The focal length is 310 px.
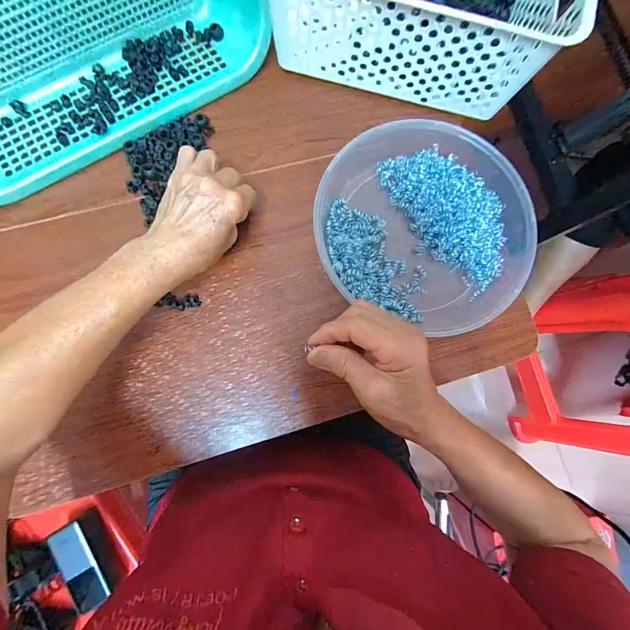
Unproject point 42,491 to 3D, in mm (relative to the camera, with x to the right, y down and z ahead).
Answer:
(-260, 168, 297)

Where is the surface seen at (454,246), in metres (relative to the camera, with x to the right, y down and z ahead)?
(0.153, -0.075, 0.340)

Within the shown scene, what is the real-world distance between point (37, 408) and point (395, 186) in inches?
14.93

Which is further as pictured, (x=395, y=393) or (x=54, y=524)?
(x=54, y=524)

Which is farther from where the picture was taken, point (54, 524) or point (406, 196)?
point (54, 524)

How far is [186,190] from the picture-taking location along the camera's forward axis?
0.842 feet

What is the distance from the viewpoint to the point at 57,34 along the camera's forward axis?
0.334 meters

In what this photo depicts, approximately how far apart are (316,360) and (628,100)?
475 millimetres

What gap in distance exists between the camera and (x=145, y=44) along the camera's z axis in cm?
36.2

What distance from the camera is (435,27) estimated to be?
0.293 meters

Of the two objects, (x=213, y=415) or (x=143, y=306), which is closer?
(x=143, y=306)

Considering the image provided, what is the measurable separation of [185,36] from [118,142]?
162 millimetres

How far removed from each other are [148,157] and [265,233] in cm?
15.2

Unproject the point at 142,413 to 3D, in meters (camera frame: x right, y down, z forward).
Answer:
(-0.174, 0.099, 0.314)

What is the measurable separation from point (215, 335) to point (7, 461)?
0.176 metres

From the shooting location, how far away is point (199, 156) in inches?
11.16

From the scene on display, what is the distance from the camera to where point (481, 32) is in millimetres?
289

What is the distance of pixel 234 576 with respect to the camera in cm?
21.0

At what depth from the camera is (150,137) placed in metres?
0.349

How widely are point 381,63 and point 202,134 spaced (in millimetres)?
213

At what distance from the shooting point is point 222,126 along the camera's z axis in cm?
36.6

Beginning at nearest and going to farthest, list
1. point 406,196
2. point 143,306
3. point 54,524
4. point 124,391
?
point 143,306 → point 124,391 → point 406,196 → point 54,524

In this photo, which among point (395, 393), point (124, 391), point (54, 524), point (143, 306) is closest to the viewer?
point (395, 393)
